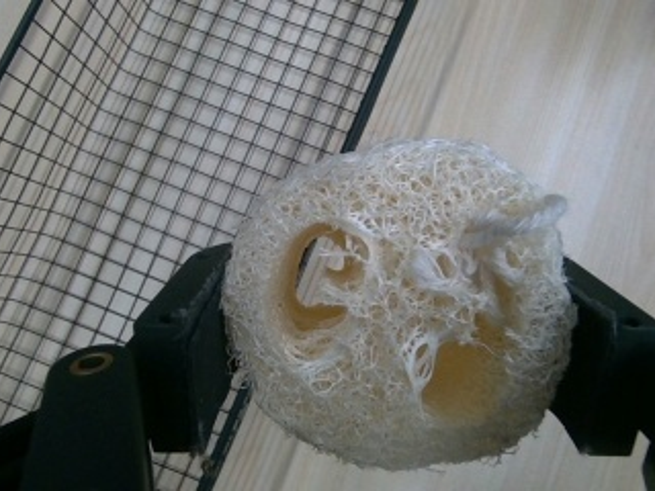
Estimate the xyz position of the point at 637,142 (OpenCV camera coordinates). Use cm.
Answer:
(18.4, -6.2, 25.9)

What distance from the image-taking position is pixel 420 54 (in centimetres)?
26.3

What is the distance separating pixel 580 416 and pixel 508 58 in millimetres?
248

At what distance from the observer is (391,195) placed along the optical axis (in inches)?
2.55

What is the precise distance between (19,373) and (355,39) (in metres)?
0.268

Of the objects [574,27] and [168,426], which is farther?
[574,27]

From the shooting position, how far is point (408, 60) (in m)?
0.263

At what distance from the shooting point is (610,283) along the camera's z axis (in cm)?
25.1

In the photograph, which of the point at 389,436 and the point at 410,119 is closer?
the point at 389,436

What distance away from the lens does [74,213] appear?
25.2 centimetres

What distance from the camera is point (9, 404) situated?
0.244 m

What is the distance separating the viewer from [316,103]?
25.8 centimetres

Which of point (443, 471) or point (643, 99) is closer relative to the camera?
point (443, 471)

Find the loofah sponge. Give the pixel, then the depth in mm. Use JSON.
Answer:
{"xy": [400, 305], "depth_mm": 65}

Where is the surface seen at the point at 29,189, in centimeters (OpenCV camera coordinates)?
(-16.9, -3.2, 25.3)

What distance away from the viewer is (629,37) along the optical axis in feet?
0.869

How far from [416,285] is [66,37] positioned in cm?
28.6

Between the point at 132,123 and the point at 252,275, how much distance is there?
0.741 ft
